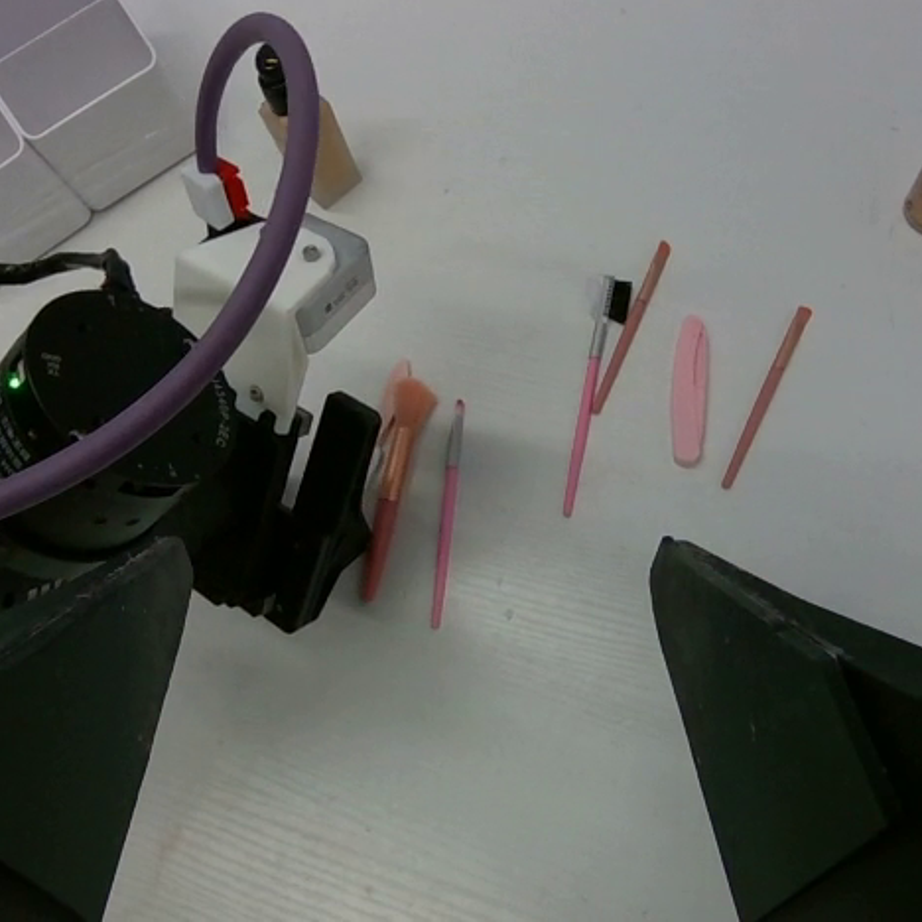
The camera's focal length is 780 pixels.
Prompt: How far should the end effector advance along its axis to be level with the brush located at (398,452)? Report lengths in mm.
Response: About 179 mm.

